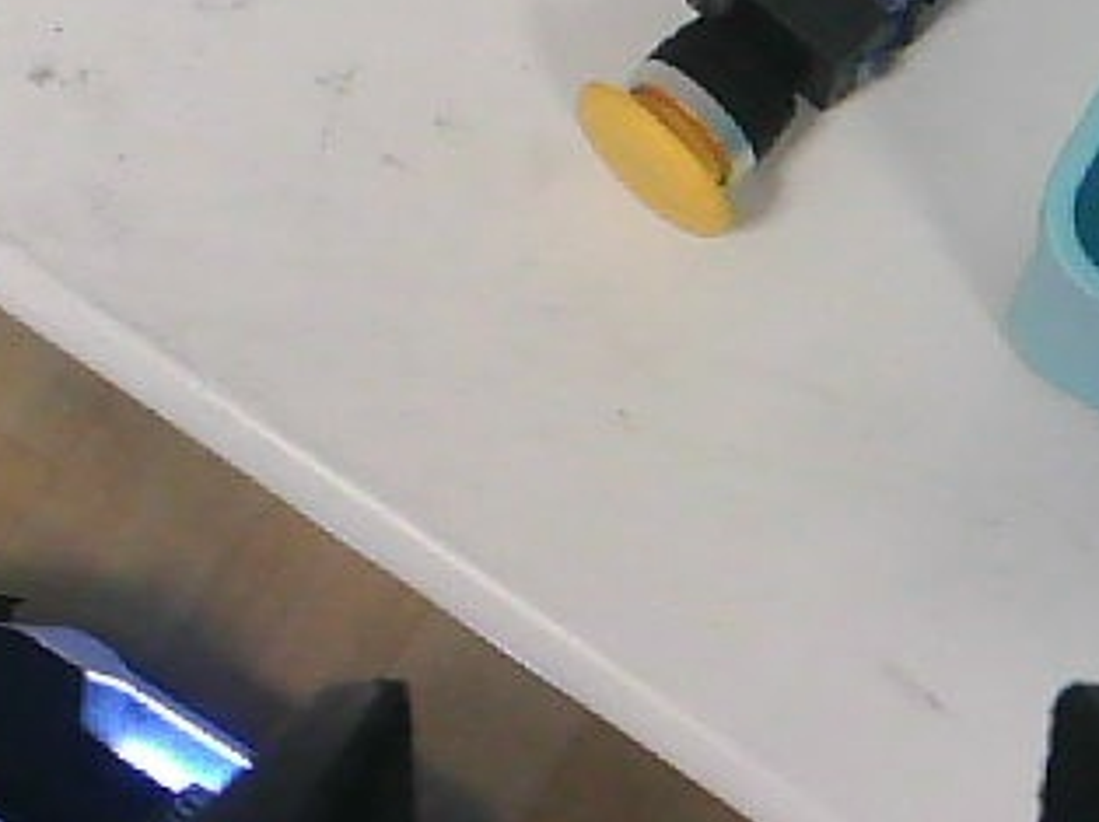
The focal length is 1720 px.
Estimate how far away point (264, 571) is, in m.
1.058
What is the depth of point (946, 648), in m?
0.330
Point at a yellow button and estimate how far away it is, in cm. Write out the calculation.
Pixel: (659, 152)
Endpoints: (594, 85), (733, 224)
Size in pixels = √((733 − 594)² + (224 − 85)²) = 197 px
Physical size ≈ 3.5 cm
Distance = focal length × physical size ÷ size in pixels = 1720 × 3.5 ÷ 197 = 30.6 cm
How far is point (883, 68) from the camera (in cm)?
34.5
